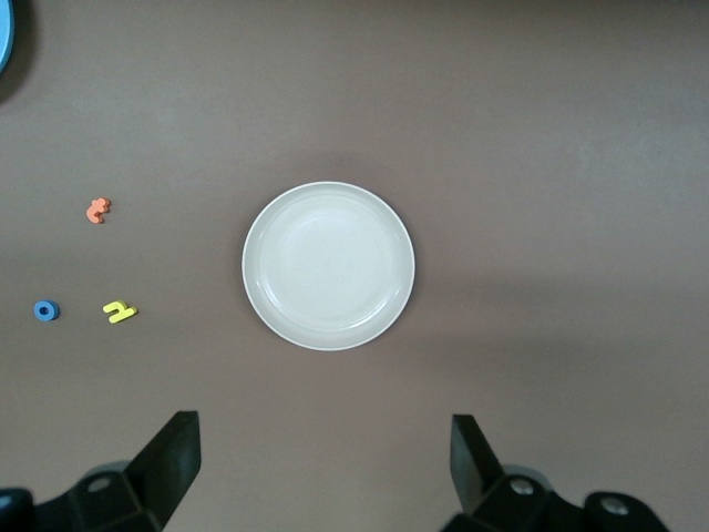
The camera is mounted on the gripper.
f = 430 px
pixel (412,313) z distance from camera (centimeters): 52.7
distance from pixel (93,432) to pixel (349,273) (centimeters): 39.8
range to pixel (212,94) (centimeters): 48.1
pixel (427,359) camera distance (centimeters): 53.7
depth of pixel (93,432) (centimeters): 55.5
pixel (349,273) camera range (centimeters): 51.1
